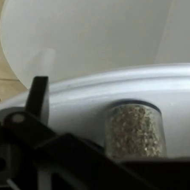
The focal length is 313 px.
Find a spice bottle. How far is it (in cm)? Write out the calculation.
Location: (137, 133)
Endpoints: (105, 133), (162, 128)
Apparent size = √((162 - 105)² + (133 - 128)²) = 57 px
True size ≈ 4.3 cm
Depth = focal length · true size / apparent size = 313 · 4.3 / 57 = 23.6 cm
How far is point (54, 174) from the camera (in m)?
0.091
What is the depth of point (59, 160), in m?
0.087
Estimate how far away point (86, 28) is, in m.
0.553
